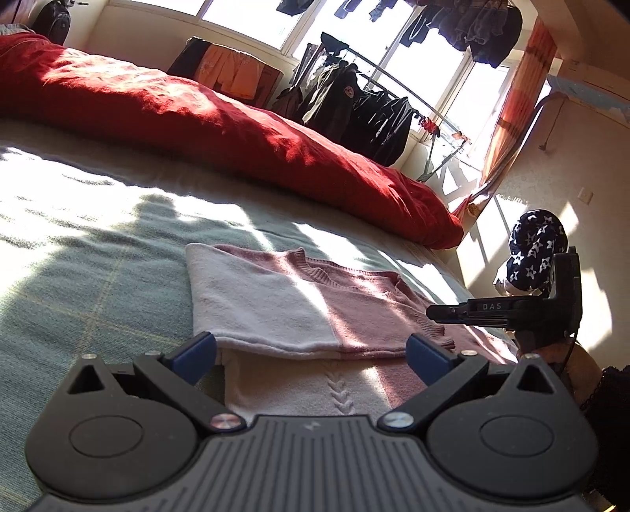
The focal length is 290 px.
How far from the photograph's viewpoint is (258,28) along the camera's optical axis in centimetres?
174.7

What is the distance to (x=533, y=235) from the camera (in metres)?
1.002

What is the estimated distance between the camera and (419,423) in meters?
0.058

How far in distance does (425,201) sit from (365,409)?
0.943 metres

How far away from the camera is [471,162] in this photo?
2.061 m

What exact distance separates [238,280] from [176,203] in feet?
0.668

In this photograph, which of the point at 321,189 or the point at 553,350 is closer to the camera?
the point at 553,350

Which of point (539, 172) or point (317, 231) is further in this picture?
point (539, 172)

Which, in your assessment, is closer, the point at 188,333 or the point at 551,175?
the point at 188,333

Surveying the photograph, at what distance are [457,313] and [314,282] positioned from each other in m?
0.181

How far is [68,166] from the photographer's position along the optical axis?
1.045 feet

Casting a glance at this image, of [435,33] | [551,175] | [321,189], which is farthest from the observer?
[435,33]

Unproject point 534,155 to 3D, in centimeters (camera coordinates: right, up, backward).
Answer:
(154.1, 76.7, -149.2)

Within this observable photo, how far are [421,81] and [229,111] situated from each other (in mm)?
2617

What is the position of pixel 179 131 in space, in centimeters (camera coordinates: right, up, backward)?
(-26.6, 27.1, -50.3)

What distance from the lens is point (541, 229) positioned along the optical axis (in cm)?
97.3

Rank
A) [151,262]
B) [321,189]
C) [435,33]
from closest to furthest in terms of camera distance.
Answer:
[151,262]
[321,189]
[435,33]

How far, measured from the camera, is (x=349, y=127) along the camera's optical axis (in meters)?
2.051

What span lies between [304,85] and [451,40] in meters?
1.147

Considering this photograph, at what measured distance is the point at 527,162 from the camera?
1.551 m

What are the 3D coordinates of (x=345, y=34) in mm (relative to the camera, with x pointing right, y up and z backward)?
(287, 1958, -1903)

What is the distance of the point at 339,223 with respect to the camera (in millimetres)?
686

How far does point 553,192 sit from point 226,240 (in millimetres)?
1957
